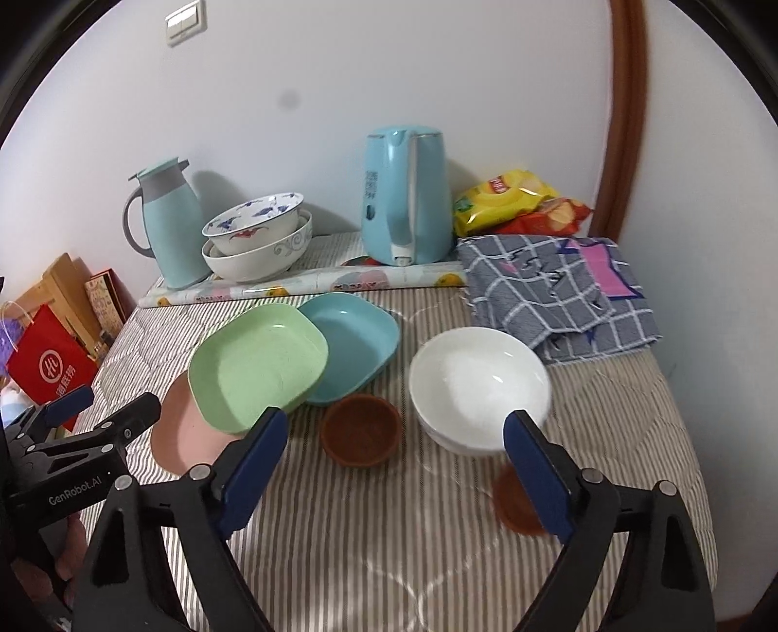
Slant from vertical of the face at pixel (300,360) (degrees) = 65
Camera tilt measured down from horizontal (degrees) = 43
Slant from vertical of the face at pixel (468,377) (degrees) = 57
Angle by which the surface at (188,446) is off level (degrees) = 1
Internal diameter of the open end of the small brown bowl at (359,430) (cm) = 6.2
